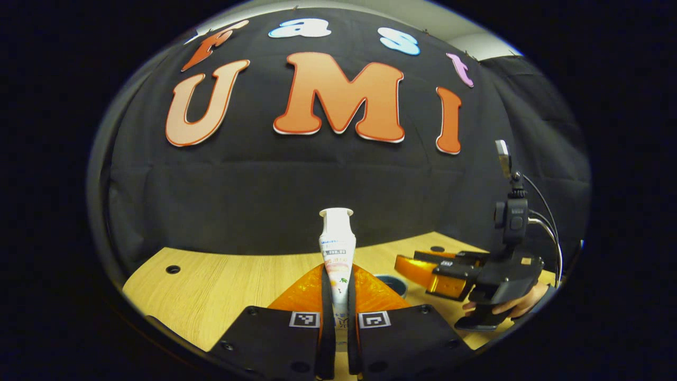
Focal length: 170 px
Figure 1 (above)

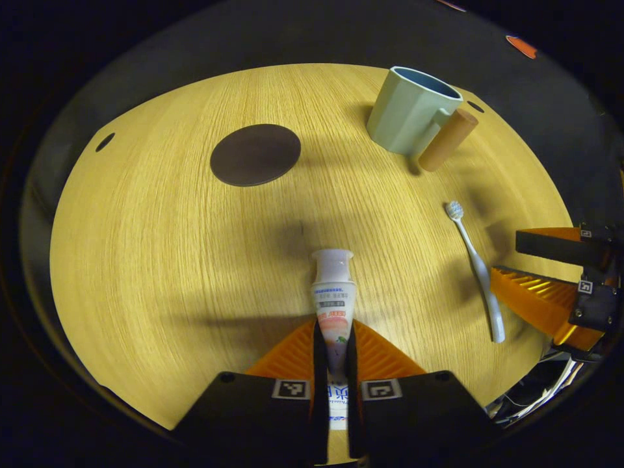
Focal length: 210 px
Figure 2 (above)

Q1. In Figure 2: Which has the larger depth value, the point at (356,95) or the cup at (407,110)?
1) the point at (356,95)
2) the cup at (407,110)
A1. 1

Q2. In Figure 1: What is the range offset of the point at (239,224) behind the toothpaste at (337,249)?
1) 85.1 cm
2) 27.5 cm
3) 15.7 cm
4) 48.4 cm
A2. 2

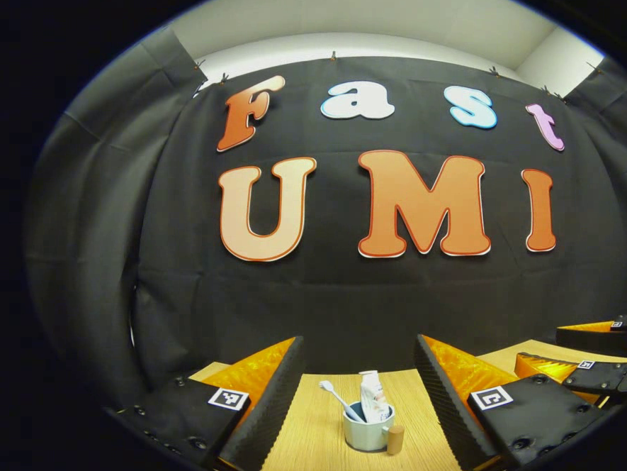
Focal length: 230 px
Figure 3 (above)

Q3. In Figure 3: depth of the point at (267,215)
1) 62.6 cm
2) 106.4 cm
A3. 1

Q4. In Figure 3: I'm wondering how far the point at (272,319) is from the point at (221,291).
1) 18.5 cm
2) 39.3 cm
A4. 1

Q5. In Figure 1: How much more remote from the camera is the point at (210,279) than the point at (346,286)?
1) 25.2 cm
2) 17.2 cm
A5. 2

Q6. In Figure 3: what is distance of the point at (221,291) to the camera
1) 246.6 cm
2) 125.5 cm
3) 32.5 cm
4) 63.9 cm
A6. 4

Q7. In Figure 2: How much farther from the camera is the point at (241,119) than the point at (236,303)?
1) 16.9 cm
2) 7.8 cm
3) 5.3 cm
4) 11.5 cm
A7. 2

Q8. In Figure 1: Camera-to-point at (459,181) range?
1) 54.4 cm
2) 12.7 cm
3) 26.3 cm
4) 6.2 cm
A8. 1

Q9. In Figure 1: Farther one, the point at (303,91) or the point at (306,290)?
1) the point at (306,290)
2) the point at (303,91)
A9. 2

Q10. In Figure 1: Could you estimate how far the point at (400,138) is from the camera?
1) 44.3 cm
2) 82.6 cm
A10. 1

